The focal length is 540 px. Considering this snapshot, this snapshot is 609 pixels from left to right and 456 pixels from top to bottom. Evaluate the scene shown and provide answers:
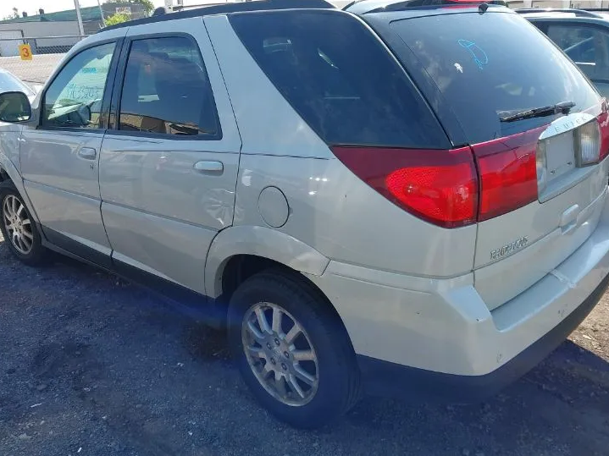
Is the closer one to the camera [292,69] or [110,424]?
[292,69]

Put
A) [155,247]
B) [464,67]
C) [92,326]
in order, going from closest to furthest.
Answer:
[464,67] → [155,247] → [92,326]

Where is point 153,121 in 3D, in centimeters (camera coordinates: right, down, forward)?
(-81, -57, 289)

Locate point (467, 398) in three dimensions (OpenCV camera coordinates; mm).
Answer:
(602, 627, 1998)

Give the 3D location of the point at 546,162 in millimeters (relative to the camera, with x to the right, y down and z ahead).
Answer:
(949, -259, 2127)

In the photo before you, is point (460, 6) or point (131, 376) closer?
point (460, 6)

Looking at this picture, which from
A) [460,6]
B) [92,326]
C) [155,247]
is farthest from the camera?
[92,326]

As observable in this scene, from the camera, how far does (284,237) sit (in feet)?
7.25

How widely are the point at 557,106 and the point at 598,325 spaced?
5.53 feet

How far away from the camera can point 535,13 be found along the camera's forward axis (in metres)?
5.77

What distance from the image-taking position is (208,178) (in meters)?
2.50

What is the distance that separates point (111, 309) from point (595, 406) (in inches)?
121

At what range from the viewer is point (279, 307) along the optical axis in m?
2.42

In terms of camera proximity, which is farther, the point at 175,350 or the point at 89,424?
the point at 175,350

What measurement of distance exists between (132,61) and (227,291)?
1448 millimetres

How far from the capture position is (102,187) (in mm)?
3205

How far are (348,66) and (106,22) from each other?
30327 millimetres

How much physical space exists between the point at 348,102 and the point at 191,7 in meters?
1.45

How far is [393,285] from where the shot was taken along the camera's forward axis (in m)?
1.95

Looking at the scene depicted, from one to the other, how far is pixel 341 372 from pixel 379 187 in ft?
2.73

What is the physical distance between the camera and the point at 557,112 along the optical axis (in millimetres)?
2271

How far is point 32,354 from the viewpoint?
131 inches

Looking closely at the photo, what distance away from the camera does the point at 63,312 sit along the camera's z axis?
3.84 m
